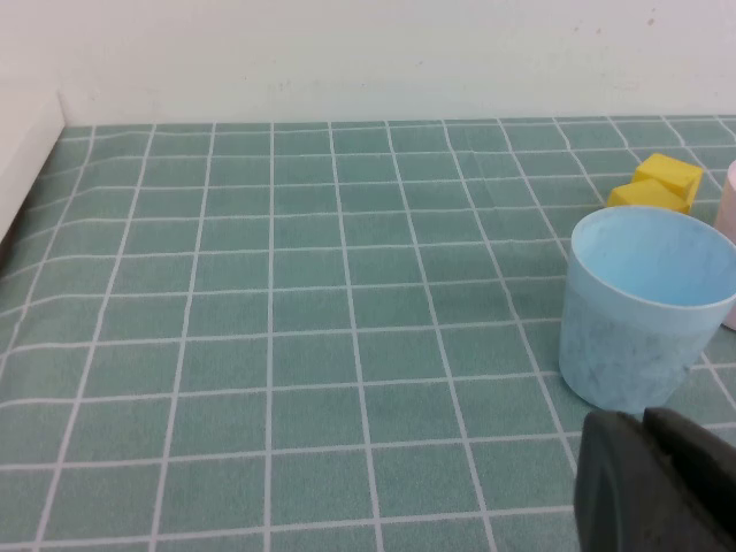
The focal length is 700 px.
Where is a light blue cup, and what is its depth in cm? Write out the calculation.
Position in the image: (612, 342)
Endpoints: (636, 412), (660, 209)
Apparent size = sqrt((660 - 636)^2 + (412 - 209)^2) = 204 px
True size ≈ 10.4 cm
Depth = focal length * true size / apparent size = 700 * 10.4 / 204 = 35.7 cm
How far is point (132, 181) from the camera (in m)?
0.521
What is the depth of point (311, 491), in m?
0.319
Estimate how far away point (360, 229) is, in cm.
48.2
